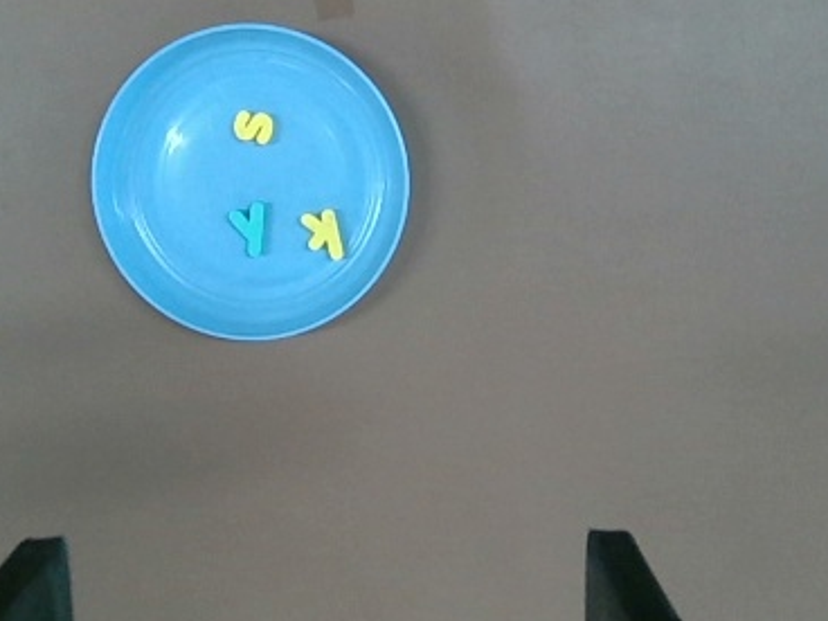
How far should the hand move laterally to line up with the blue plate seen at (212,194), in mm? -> For the blue plate seen at (212,194): 103 mm left.
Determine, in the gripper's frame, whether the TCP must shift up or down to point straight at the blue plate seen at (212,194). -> For pointing at the blue plate seen at (212,194), the required vertical shift in the gripper's frame is up.
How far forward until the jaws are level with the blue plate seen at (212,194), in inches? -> 15.9 in.
